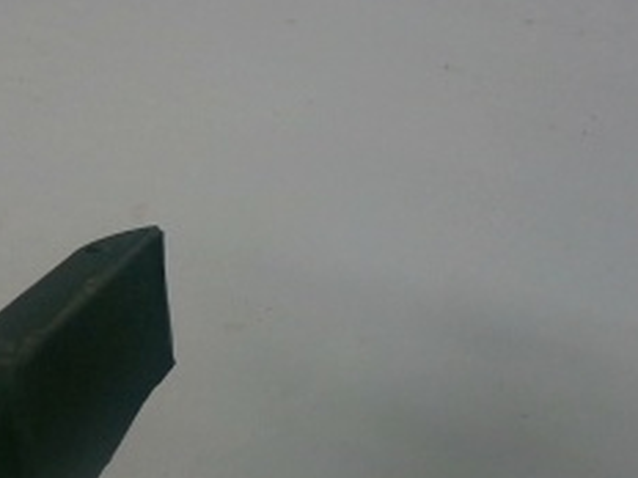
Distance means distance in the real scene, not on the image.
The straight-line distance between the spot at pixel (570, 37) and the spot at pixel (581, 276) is 126mm.
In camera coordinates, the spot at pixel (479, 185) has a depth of 211mm.
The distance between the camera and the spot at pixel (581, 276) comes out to 187mm.
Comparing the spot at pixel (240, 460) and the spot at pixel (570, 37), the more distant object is the spot at pixel (570, 37).
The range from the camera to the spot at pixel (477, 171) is 215mm.
